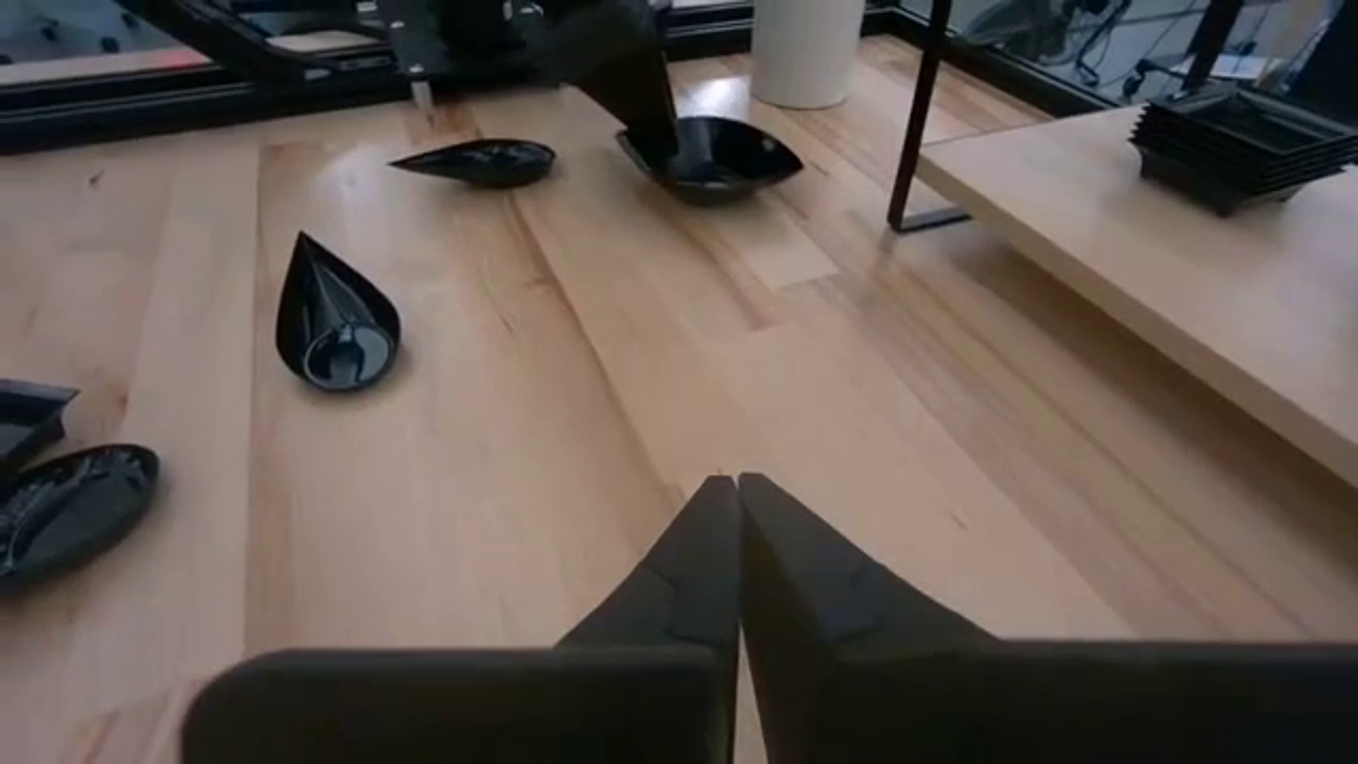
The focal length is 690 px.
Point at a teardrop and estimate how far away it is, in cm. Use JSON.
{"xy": [336, 319], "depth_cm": 29.3}
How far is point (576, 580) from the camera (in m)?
0.220
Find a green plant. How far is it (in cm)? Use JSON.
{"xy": [807, 49], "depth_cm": 47.1}
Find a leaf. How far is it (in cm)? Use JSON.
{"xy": [478, 162], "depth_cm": 39.6}
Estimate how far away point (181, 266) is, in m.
0.345
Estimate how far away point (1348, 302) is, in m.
0.260
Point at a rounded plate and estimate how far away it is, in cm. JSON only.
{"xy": [711, 155], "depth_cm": 41.3}
